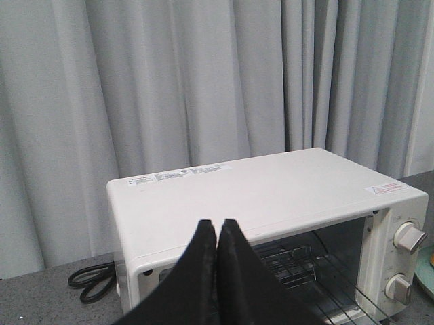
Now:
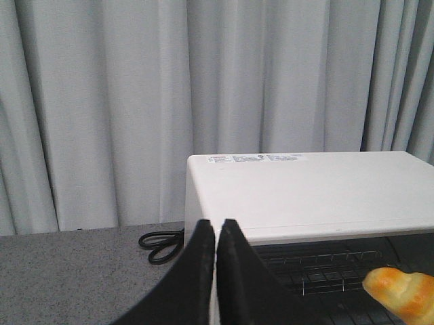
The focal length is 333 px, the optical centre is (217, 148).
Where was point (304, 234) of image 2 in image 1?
hidden
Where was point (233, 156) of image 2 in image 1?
[155, 175]
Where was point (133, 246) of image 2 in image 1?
[63, 287]
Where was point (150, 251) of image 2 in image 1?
[82, 290]
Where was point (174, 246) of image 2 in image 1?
[108, 279]
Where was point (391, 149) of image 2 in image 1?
[312, 146]
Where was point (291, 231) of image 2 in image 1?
hidden
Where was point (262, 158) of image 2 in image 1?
[185, 172]
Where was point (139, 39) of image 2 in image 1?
[41, 64]
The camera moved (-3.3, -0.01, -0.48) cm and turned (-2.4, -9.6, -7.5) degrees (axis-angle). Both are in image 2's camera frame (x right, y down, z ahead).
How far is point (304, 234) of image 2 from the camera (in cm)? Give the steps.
In image 1: hidden, so can't triangulate
Estimated depth ≈ 30.9 cm
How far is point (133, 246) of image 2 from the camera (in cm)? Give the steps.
In image 1: (63, 287)
Lens distortion: small
Without the rotation = (63, 287) rotated by (2.4, 9.6, 7.5) degrees = (114, 247)
Shift in x = 114 − 133 = -19 px
Pixels from centre = 114 − 217 = -103 px
Depth = (focal length × move right − pixels from centre × move ahead) / shift = (333 × (-3.3) − (-103) × (-0.48)) / (-19) = (-1098.9 − 49.44) / (-19) = -1148.34 / (-19) = 60.4 cm
